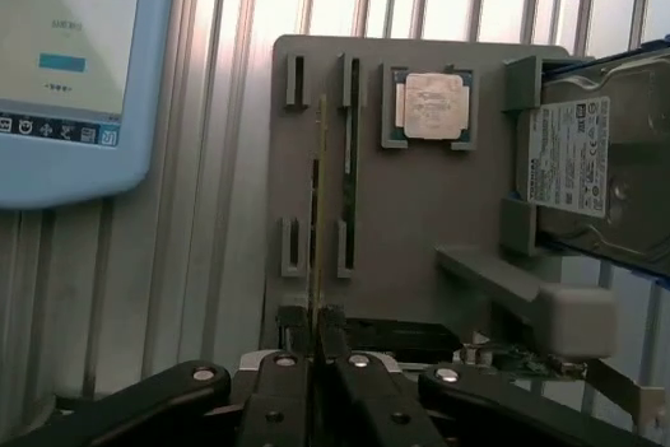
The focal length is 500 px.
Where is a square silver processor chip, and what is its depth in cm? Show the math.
Location: (437, 98)
Edge pixels: (435, 139), (437, 73)
Size in pixels = √((437 − 435)² + (139 − 73)²) = 66 px
Physical size ≈ 4.4 cm
Depth = focal length × physical size / size in pixels = 500 × 4.4 / 66 = 33.3 cm
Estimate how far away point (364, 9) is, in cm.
35.2
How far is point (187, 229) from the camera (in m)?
0.35
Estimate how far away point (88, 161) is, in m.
0.30
